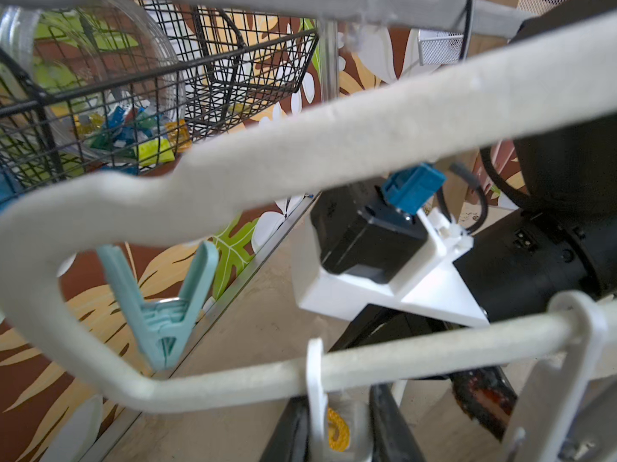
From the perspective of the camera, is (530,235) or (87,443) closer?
(530,235)

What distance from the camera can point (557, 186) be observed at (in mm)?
110

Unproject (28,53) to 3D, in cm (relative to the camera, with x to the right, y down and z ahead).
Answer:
(-11.8, -7.1, 14.0)

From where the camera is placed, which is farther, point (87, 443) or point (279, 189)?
point (87, 443)

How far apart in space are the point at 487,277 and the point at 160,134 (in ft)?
0.641

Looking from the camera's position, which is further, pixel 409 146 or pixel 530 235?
pixel 530 235

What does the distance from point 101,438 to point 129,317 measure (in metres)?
0.358

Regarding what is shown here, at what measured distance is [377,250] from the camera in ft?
0.295

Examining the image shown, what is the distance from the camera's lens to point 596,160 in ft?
0.304

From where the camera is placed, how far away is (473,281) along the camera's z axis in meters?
0.137

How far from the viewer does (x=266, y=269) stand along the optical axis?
49.8 cm

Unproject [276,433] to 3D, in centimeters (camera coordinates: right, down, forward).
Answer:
(-0.8, 4.7, 7.2)

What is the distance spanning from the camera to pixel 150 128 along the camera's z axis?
7.39 inches

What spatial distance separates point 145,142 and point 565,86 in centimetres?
19.2

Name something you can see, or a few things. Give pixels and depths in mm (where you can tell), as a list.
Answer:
- teal clip [158, 312]
- white hanger [379, 130]
- white clip [353, 454]: 77 mm

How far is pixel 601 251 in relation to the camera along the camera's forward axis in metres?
0.111

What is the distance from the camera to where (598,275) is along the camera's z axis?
0.113m

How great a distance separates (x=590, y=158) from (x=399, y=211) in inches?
2.97
